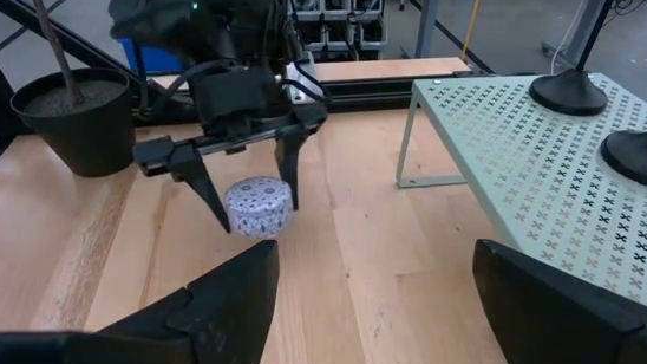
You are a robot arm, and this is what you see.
Need depth of the tin at x=256, y=206 from the camera. In centimetres, please.
=> 33.4 cm
How far from the camera would you say the spot at x=346, y=337 is? In centimetres, please.
=> 32.2 cm
As seen in the photo, which lies farther from the camera: the spot at x=326, y=351 or the spot at x=381, y=18?
=> The spot at x=381, y=18
